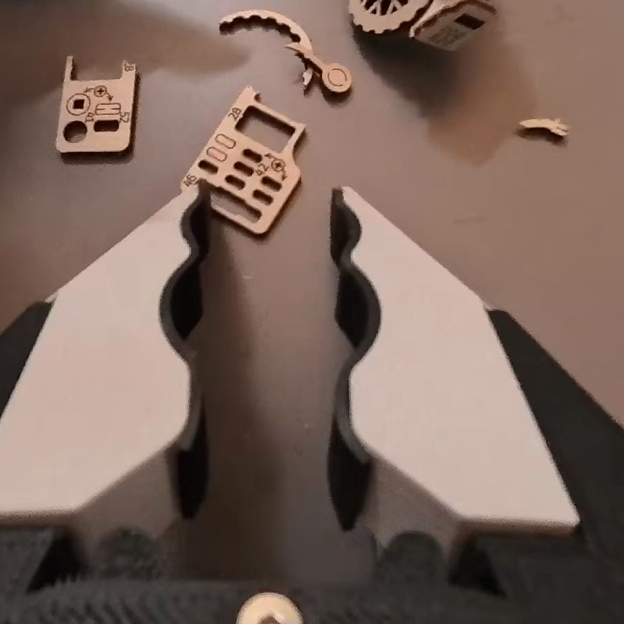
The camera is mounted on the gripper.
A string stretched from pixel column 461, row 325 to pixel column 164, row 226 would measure 0.060m.
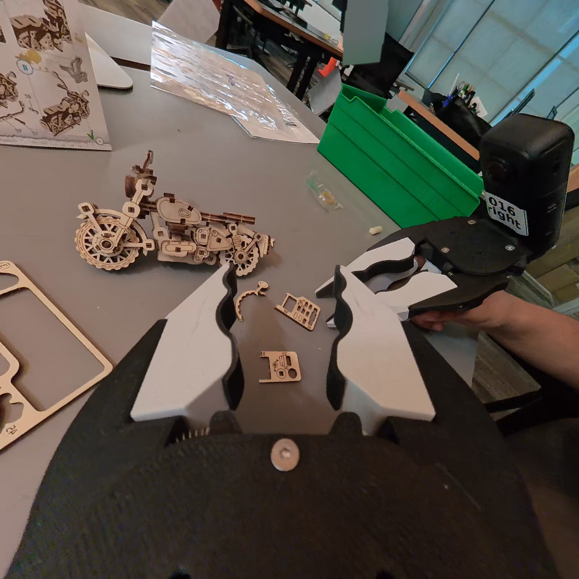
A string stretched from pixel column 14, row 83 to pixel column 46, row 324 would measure 0.181m.
